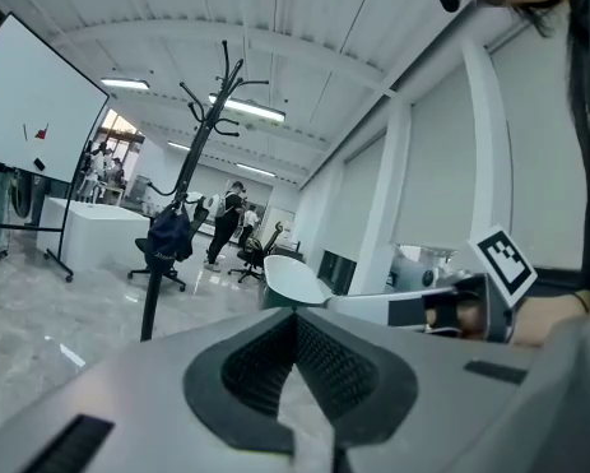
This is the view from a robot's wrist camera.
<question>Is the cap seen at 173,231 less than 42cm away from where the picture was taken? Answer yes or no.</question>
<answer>no</answer>
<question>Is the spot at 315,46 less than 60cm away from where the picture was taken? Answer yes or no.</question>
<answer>no</answer>
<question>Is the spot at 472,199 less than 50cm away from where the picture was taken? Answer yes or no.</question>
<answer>no</answer>
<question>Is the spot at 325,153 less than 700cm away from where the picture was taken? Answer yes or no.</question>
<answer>yes</answer>
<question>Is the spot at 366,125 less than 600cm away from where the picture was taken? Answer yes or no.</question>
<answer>yes</answer>
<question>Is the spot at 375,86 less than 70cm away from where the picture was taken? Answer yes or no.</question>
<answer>no</answer>
